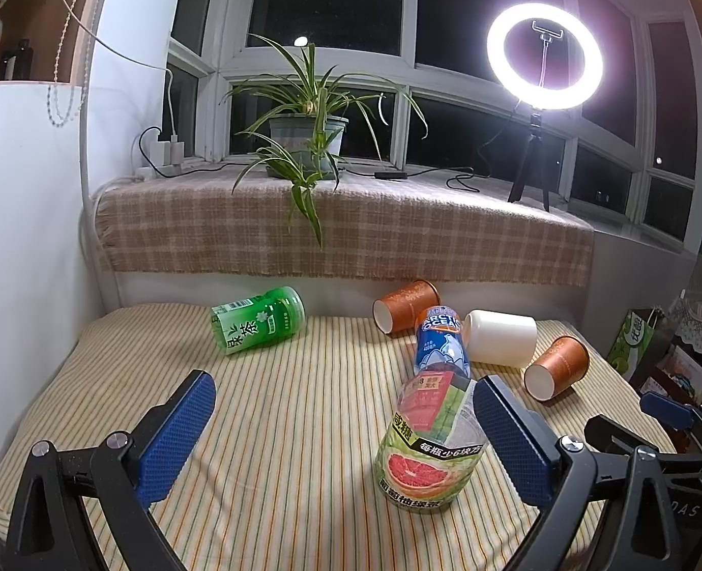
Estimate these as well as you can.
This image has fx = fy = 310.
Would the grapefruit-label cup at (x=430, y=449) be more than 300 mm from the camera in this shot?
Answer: No
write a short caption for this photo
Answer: A robot gripper reaches over a striped cloth scattered with cups and bottles beneath a windowsill.
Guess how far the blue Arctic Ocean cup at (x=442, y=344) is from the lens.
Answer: 332 mm
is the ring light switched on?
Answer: Yes, the ring light is glowing bright white.
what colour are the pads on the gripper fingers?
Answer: Dark blue
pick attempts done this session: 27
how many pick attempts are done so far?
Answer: 27 pick attempts are done this session.
